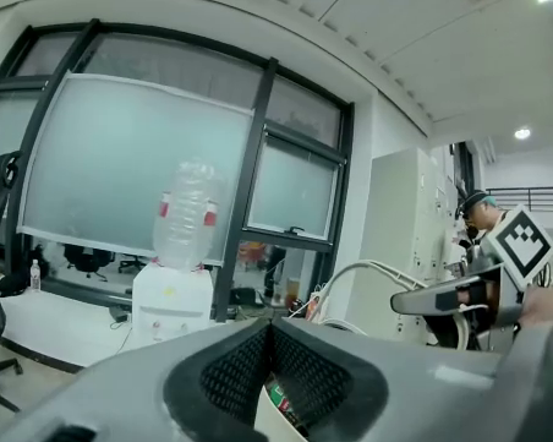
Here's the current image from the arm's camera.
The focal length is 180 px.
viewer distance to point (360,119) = 1.6 meters
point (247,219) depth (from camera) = 1.3 meters
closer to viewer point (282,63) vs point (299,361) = Point (299,361)
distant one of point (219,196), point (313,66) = Point (313,66)
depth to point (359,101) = 1.7 meters
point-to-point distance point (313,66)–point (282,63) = 0.3 meters
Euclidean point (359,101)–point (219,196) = 1.8 meters
